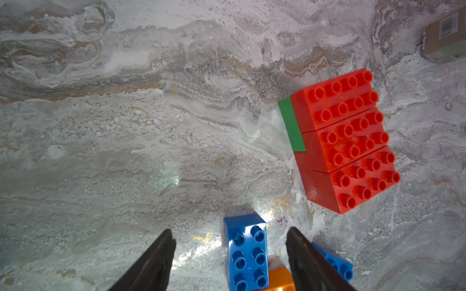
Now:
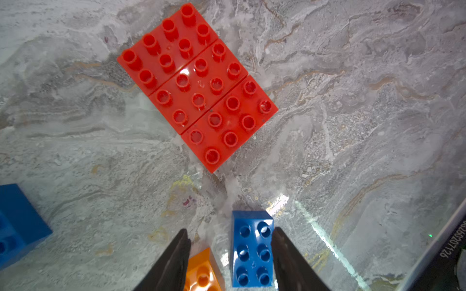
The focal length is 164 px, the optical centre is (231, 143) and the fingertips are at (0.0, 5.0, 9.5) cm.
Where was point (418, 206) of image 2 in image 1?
[437, 290]
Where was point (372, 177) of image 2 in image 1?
[414, 254]
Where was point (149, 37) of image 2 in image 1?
[337, 84]
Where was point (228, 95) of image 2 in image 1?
[373, 155]
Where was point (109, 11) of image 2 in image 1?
[273, 27]
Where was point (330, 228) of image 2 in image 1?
[375, 285]
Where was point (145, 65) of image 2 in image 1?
[325, 104]
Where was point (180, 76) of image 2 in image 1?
[348, 125]
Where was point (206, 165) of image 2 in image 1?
[344, 206]
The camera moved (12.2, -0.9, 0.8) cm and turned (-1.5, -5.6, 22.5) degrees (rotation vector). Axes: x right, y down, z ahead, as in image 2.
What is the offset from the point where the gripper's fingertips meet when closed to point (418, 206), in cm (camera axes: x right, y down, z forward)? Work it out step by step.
In image 1: (437, 290)
Lens distortion: small
With the camera's turn undone = (437, 290) rotated by (1.5, 5.6, -22.5) degrees = (529, 200)
Shift in x = 529 - 418 = 111 px
Pixels from centre = 529 - 231 = 298 px
Depth = (focal length · move right - pixels from centre · move ahead) / shift = (164 · 12.2 - 298 · 0.8) / 111 = (2000.8 - 238.4) / 111 = 1762.4 / 111 = 15.9 cm
Right of the camera ≈ 18.3 cm
Down from the camera ≈ 5.8 cm
Offset = (right, down, depth) - fingertips = (18.3, 5.8, 15.9) - (0.0, 5.0, 9.5) = (18.3, 0.8, 6.4) cm
Between the fingers? no
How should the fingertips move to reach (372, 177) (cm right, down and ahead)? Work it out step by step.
In image 1: (414, 254)
Lens distortion: small
With the camera's turn undone = (414, 254) rotated by (1.5, 5.6, -22.5) degrees = (485, 172)
Shift in x = 485 - 372 = 113 px
Pixels from centre = 485 - 231 = 254 px
Depth = (focal length · move right - pixels from centre · move ahead) / shift = (164 · 12.2 - 254 · 0.8) / 113 = (2000.8 - 203.2) / 113 = 1797.6 / 113 = 15.9 cm
Right of the camera ≈ 13.8 cm
Down from the camera ≈ 3.2 cm
Offset = (right, down, depth) - fingertips = (13.8, 3.2, 15.9) - (0.0, 5.0, 9.5) = (13.8, -1.8, 6.4) cm
Between the fingers? no
